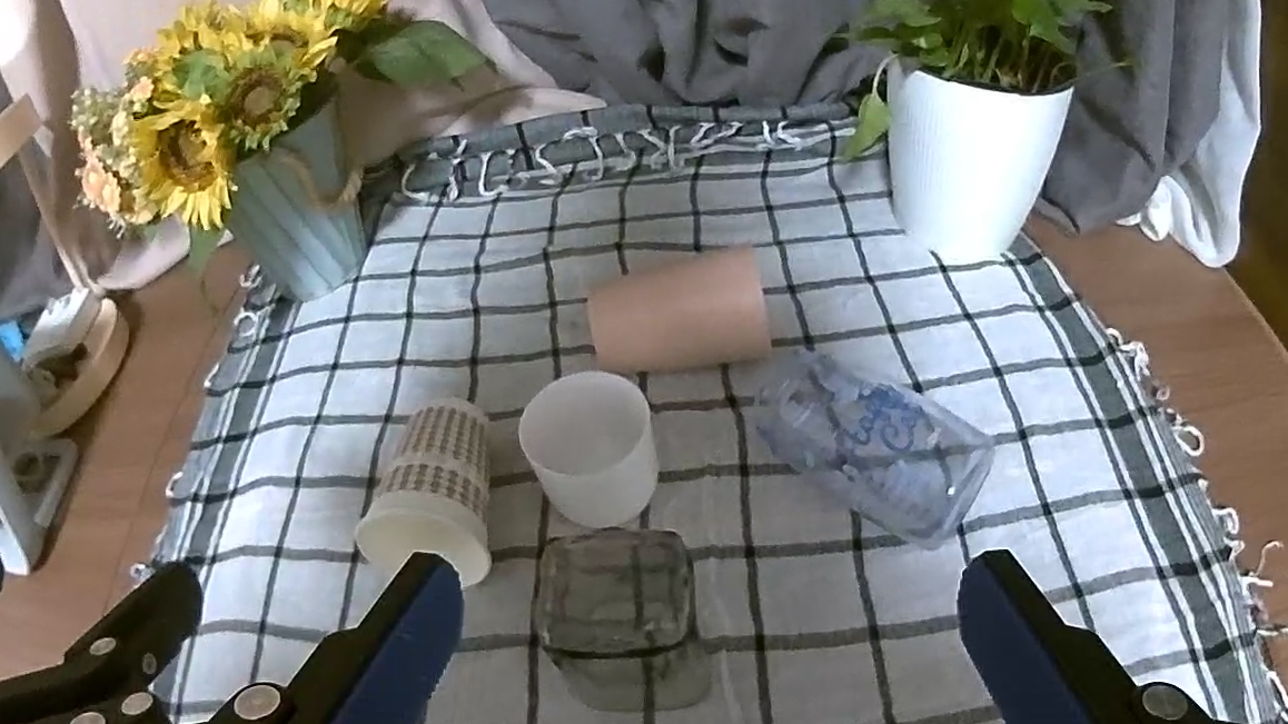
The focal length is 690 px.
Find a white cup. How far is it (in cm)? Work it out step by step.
Position in the image: (591, 447)
Edges: (526, 459), (655, 441)
Span in the image = √((655 − 526)² + (459 − 441)²) = 130 px
Real span ≈ 6.5 cm
Depth = focal length × real span ÷ span in the image = 690 × 6.5 ÷ 130 = 34.5 cm
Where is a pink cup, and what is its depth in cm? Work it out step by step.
Position in the image: (680, 311)
Edges: (589, 329), (765, 300)
Span in the image = √((765 − 589)² + (329 − 300)²) = 178 px
Real span ≈ 10.7 cm
Depth = focal length × real span ÷ span in the image = 690 × 10.7 ÷ 178 = 41.5 cm
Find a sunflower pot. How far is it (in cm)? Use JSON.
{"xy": [299, 219], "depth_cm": 46.6}
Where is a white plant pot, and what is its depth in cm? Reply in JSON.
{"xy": [972, 164], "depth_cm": 43.8}
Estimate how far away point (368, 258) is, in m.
0.56
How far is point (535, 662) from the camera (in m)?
0.32
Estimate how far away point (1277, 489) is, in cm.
34.4
